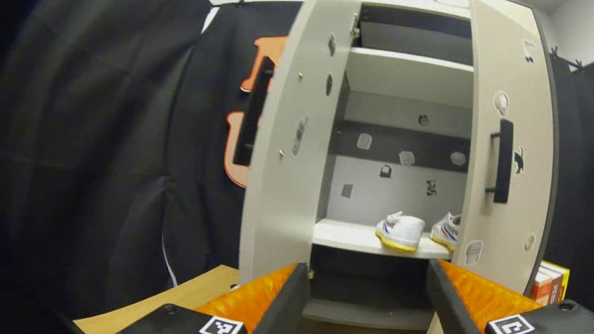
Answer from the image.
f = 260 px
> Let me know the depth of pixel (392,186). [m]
0.658 m
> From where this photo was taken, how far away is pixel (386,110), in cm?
65.2 cm
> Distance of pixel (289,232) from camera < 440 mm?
Yep
